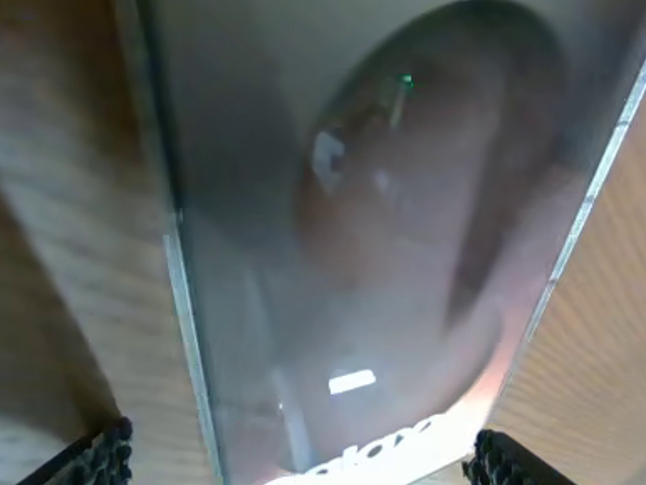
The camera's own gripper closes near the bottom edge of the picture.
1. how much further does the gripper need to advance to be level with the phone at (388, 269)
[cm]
1.3 cm.
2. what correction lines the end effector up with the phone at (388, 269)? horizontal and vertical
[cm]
1.5 cm right, then 3.1 cm up.
